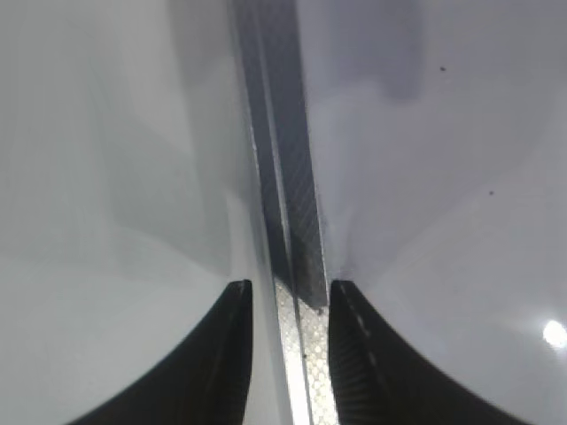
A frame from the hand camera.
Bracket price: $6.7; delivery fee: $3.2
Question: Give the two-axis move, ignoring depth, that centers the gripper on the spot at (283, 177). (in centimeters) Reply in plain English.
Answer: Correction is 0.2 cm to the left and 3.4 cm up.

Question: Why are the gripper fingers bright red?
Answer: The gripper fingers are not red; they are black.

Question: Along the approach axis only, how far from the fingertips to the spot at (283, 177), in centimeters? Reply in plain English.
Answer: Something like 1.7 cm.

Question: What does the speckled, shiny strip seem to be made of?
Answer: Metal

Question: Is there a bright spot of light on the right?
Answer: Yes, there is.

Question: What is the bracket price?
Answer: $6.7

